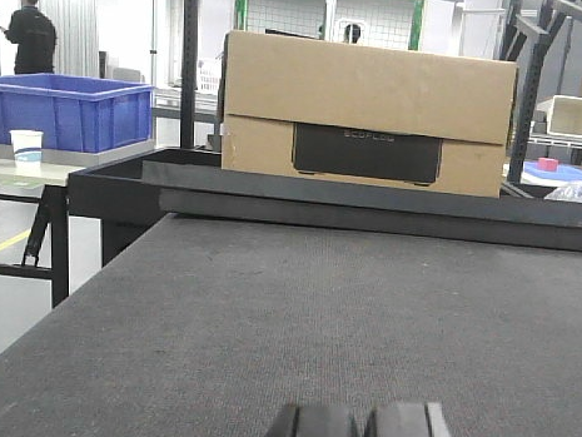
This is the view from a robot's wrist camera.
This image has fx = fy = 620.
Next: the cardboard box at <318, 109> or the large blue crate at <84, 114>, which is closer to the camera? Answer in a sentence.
From the camera's viewpoint, the closer of the cardboard box at <318, 109> and the large blue crate at <84, 114> is the cardboard box.
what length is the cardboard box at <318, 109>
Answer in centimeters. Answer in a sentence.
The physical length of the cardboard box at <318, 109> comes to roughly 45 cm.
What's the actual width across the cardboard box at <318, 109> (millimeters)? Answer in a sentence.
The real width of the cardboard box at <318, 109> is roughly 205 mm.
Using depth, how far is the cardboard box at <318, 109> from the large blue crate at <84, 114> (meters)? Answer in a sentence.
The Euclidean distance from the cardboard box at <318, 109> to the large blue crate at <84, 114> measures 0.76 m.
